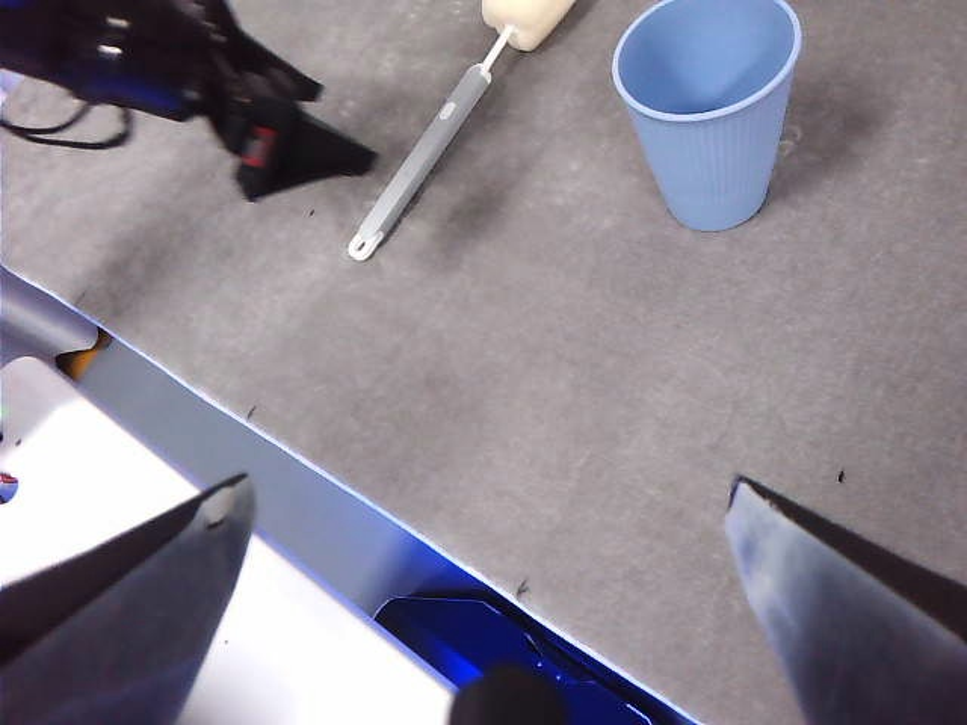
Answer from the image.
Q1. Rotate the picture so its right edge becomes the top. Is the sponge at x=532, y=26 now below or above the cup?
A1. Below

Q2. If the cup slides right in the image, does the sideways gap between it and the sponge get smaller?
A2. No

